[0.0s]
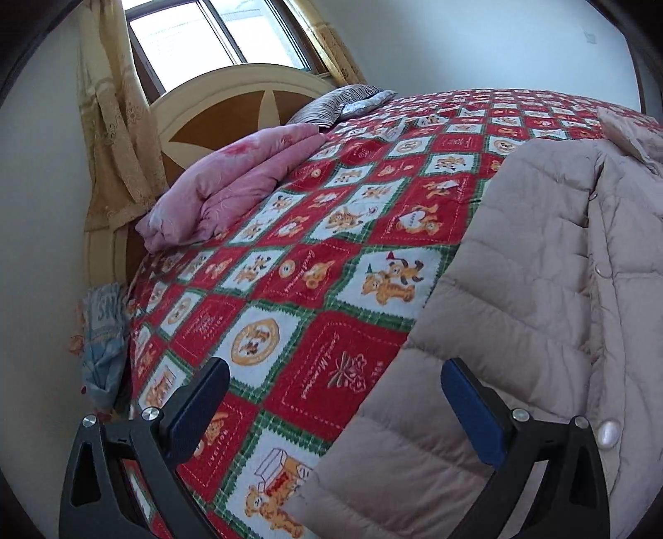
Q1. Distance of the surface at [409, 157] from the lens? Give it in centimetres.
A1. 39.4

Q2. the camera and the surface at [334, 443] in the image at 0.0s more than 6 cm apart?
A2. Yes

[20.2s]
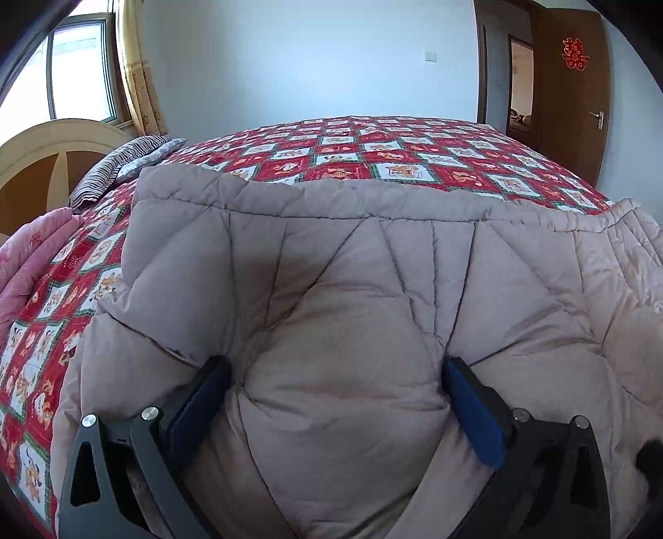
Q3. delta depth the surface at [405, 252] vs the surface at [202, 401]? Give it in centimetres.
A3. 3.6

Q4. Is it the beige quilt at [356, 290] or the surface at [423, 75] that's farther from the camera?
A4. surface at [423, 75]

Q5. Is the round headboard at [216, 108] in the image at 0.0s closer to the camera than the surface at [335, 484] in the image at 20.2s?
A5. No

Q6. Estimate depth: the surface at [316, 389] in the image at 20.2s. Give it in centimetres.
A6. 8.2

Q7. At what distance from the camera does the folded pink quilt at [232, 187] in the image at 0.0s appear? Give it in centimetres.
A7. 49.4

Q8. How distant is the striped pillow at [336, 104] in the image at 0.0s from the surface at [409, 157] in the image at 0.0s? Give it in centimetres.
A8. 86.8

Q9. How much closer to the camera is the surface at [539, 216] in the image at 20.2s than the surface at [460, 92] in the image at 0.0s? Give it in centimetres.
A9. 71.0

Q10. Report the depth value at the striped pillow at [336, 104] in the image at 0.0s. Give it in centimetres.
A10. 98.0

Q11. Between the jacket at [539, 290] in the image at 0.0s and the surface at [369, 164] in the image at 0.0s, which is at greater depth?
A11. surface at [369, 164] in the image at 0.0s

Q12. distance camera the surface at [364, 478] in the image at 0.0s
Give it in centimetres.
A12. 10.2

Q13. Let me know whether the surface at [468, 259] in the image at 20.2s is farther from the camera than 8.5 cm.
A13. Yes

